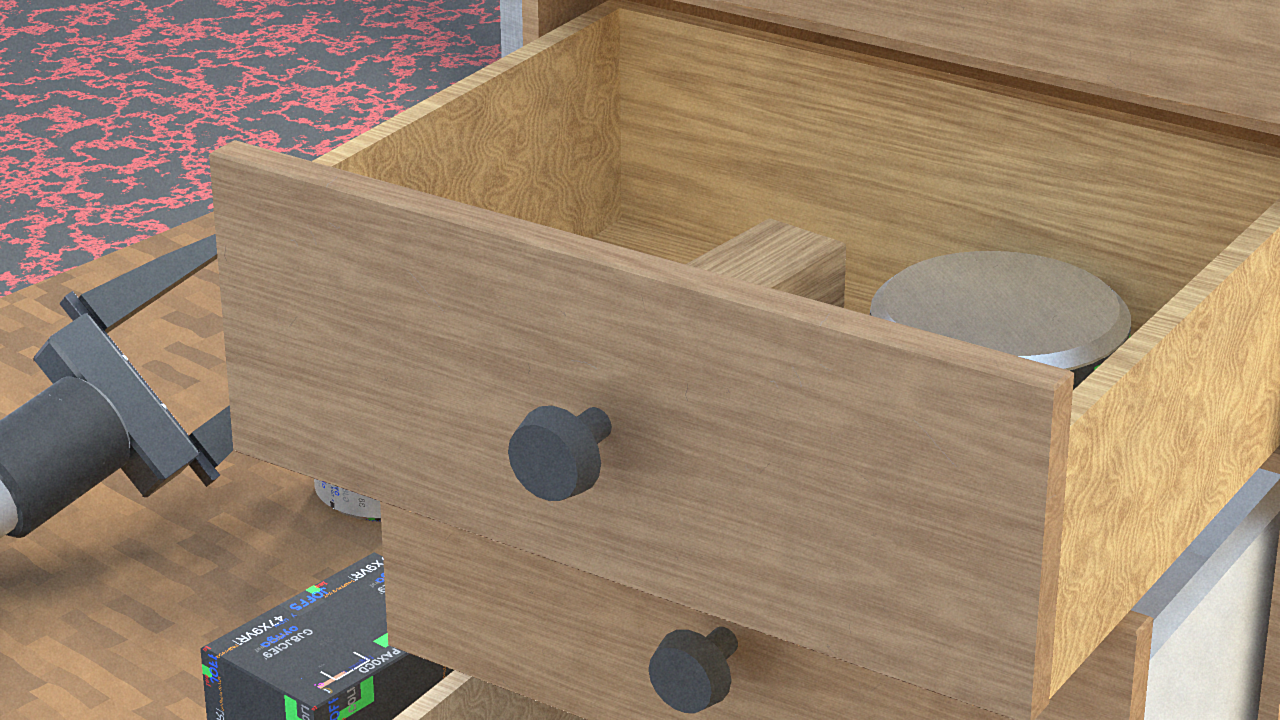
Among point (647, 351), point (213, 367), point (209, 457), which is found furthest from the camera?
point (213, 367)

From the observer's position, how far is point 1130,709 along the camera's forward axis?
851 mm

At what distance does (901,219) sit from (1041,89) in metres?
0.18

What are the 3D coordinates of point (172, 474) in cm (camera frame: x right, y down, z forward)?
(-25.2, 6.2, 152.9)

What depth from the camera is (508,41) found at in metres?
2.10

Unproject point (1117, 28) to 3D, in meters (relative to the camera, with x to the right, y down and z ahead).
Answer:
(0.147, -0.102, 0.872)

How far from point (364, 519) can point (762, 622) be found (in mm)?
771

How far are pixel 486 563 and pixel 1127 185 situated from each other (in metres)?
0.25

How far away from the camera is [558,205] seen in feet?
3.37

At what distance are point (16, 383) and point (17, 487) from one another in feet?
0.83

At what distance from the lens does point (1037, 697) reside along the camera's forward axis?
0.78 meters

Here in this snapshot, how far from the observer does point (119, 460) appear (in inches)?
59.84

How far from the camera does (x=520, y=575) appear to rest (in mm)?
973

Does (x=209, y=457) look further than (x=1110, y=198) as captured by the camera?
Yes

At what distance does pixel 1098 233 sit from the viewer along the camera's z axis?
3.138 feet

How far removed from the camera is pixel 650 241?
1.05 meters

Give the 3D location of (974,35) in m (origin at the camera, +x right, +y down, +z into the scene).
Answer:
(0.106, -0.103, 0.901)

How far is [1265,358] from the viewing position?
2.899 ft

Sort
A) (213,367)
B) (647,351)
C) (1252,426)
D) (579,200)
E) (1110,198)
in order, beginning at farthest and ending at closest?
(213,367)
(579,200)
(1110,198)
(1252,426)
(647,351)

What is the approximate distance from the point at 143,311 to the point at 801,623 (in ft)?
3.46

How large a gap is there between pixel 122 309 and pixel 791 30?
0.53m

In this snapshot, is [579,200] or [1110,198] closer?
[1110,198]
